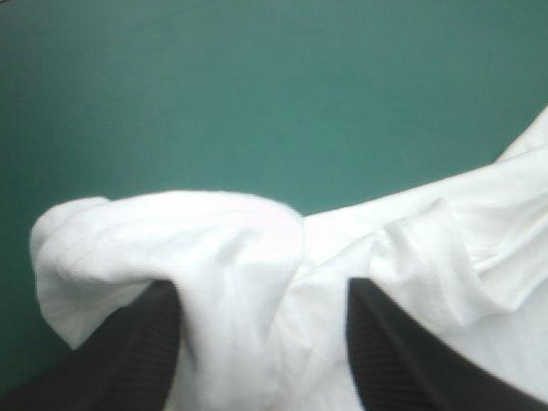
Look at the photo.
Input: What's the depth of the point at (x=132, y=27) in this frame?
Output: It's about 27.9 centimeters away.
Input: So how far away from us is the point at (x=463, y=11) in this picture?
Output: Close to 30.3 centimeters.
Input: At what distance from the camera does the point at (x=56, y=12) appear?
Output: It's 27.7 centimeters away.
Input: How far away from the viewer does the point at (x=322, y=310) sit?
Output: Its depth is about 21.1 centimeters.
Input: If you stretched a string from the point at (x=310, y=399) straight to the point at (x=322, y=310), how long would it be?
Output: Approximately 4.1 centimeters.
